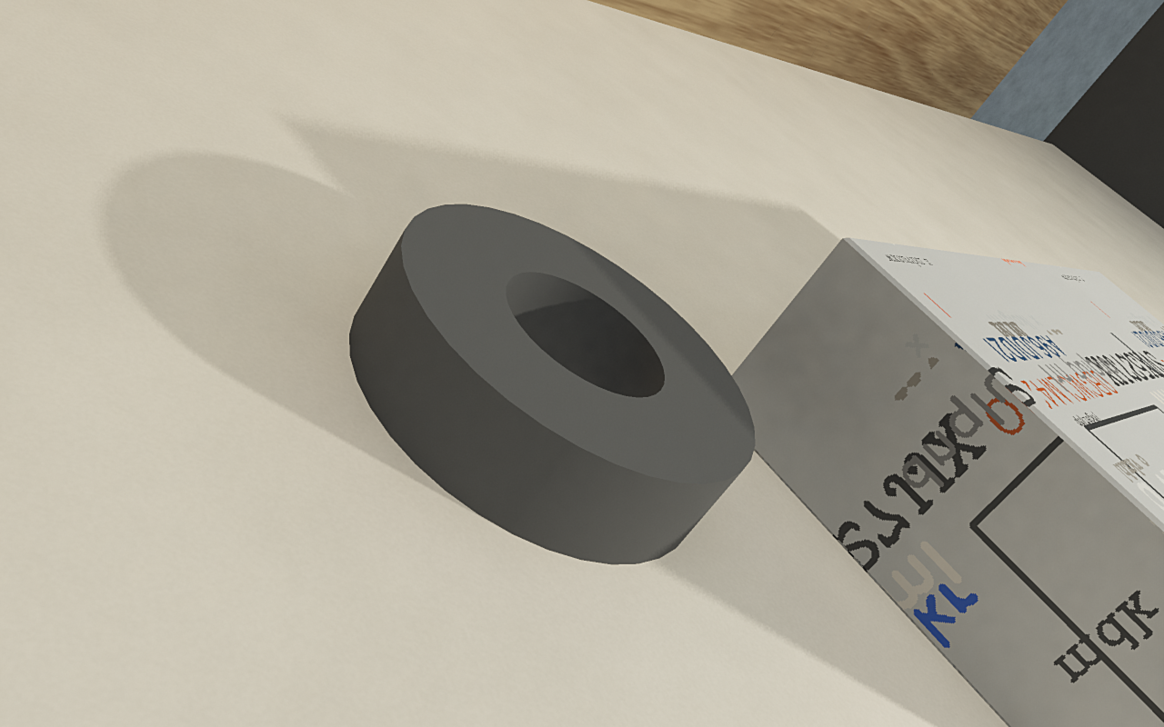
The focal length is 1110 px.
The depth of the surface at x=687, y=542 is 7.6 inches.
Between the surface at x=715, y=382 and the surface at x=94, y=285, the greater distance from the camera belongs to the surface at x=715, y=382.
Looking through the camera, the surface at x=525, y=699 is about 5.6 inches away.
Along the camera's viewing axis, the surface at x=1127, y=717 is 7.6 inches out.
